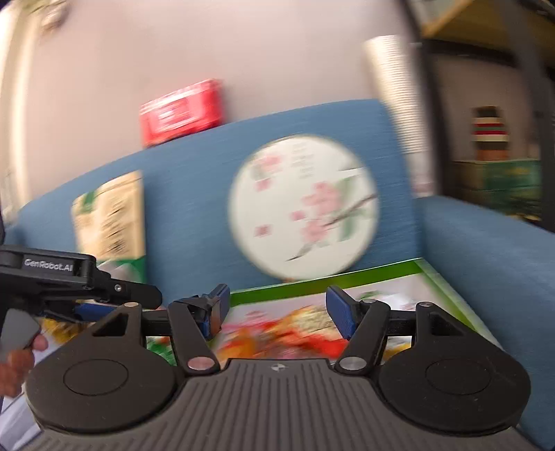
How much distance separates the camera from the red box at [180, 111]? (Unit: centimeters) Estimated at 41.7 centimeters.
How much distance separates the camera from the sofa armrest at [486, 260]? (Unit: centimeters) Estimated at 18.7 centimeters.
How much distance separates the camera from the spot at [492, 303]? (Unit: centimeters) Estimated at 16.9 centimeters.
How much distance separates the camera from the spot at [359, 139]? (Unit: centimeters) Estimated at 36.2 centimeters.
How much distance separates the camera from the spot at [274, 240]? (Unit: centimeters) Estimated at 35.8 centimeters.
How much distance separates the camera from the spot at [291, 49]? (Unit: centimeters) Estimated at 42.2 centimeters.
